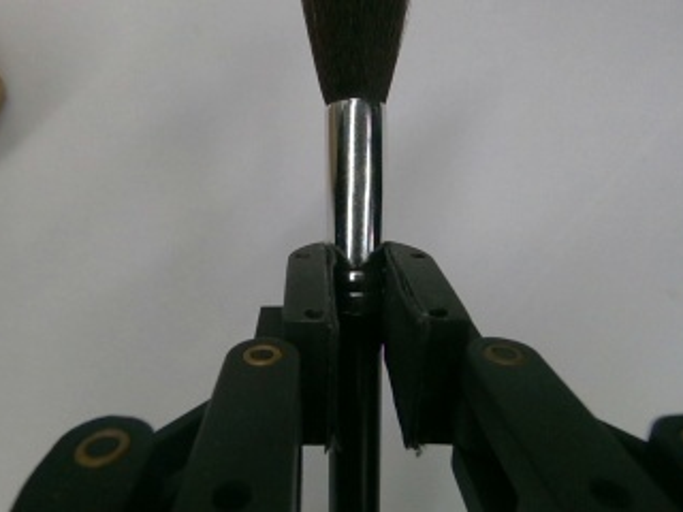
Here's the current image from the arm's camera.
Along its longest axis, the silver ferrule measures 1.2 inches.
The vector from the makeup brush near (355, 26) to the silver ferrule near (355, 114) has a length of 0.6 inches.
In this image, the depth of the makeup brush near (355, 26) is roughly 3.4 inches.
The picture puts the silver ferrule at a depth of 3.4 inches.
